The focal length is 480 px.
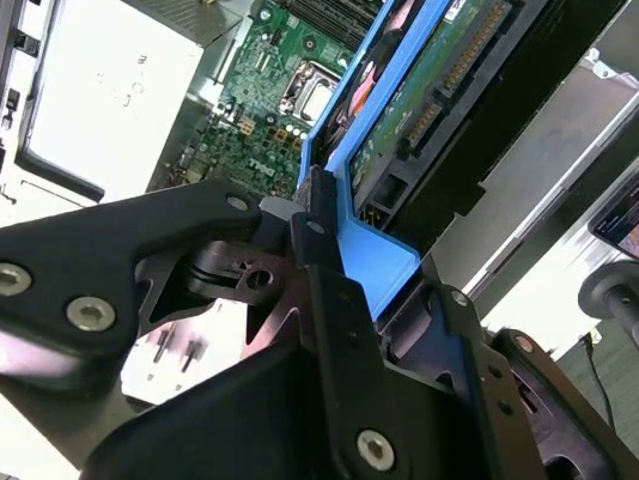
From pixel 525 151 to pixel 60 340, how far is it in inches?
15.67

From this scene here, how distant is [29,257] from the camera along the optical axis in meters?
0.071

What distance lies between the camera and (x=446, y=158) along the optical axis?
0.121m

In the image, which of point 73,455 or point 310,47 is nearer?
point 73,455

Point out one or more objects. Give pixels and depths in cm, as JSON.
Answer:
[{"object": "disk", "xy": [449, 76], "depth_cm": 11.7}]

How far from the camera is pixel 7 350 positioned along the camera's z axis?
0.205 feet

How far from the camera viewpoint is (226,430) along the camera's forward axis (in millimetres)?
65

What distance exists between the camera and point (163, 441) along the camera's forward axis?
0.196ft

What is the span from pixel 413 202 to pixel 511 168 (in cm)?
31.1

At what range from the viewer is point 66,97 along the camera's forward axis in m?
0.288

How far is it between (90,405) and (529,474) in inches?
2.70

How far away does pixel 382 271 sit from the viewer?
0.435 feet

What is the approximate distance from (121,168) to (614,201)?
0.463 m

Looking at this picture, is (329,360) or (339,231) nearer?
(329,360)

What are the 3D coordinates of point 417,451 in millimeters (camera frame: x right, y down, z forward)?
(16, 35, 76)

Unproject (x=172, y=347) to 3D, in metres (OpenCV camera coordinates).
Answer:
(-0.183, 0.134, 0.589)

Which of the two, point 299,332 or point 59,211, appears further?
point 59,211

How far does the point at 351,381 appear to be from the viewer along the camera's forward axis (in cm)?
7.3
